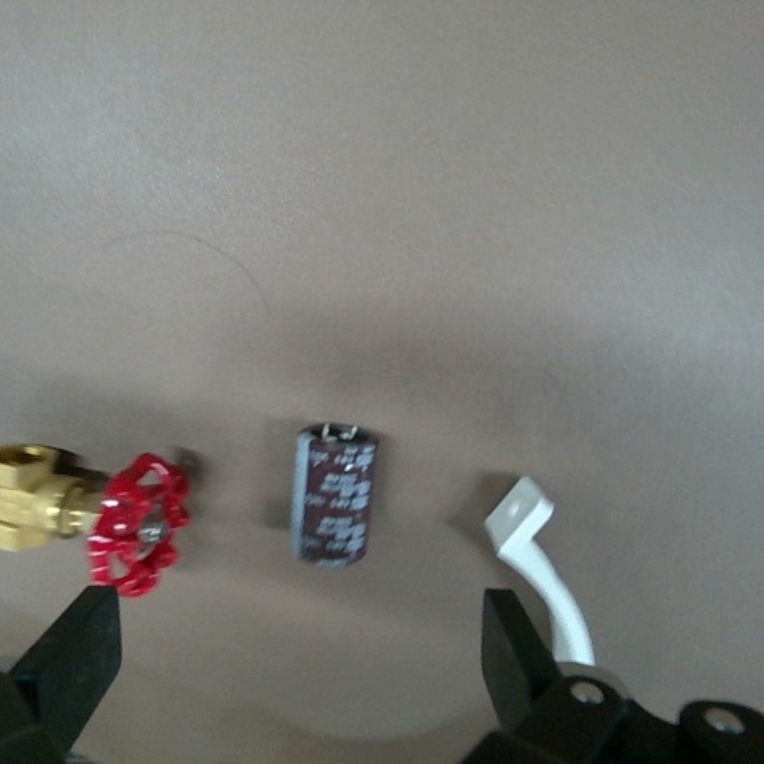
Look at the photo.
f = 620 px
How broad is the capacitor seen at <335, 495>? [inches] 1.1in.
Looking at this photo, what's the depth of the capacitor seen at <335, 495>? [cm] 21.8cm.
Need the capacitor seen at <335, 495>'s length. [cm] 5.3cm.
